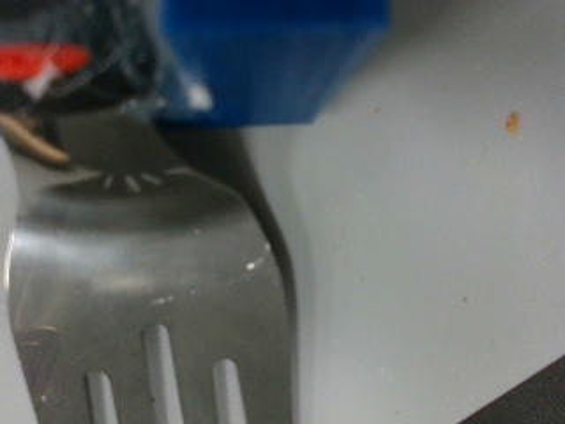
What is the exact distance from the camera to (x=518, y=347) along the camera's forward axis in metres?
0.094

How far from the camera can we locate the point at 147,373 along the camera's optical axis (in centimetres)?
8.4

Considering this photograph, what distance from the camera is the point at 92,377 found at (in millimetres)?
83

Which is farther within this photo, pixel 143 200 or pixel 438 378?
pixel 438 378

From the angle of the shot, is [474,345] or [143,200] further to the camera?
[474,345]

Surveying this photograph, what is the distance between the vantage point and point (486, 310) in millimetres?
91

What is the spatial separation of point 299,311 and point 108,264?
0.101 feet

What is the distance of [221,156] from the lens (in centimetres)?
7.8

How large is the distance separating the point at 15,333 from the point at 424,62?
7.0cm

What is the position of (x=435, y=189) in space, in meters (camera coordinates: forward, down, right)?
(0.082, -0.003, 0.022)

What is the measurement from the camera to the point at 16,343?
79 mm

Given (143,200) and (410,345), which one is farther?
(410,345)

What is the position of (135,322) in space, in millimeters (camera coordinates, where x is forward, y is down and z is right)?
(80, 17, -23)

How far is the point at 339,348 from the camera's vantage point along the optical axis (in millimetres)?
91

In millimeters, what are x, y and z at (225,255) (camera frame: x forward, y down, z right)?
(77, 7, -9)

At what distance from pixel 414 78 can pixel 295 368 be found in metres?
0.051

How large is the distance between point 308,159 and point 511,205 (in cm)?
3.3

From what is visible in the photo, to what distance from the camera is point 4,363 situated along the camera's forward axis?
0.291 feet

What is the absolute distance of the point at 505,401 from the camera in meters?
0.099

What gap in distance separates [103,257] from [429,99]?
0.051 m

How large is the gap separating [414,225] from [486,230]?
1.2 centimetres
